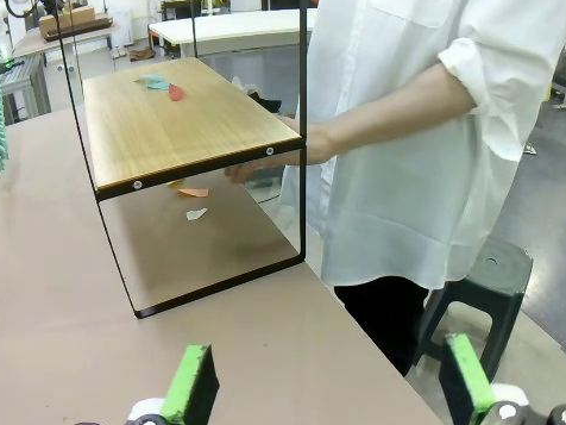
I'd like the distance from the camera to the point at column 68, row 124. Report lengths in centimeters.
92.6
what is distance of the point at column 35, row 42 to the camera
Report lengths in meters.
1.998
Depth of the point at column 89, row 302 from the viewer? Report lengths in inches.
18.2
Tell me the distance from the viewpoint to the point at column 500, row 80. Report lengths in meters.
0.428
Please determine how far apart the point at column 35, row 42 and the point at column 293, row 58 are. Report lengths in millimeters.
2228
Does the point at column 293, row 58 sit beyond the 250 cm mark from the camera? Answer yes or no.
Yes
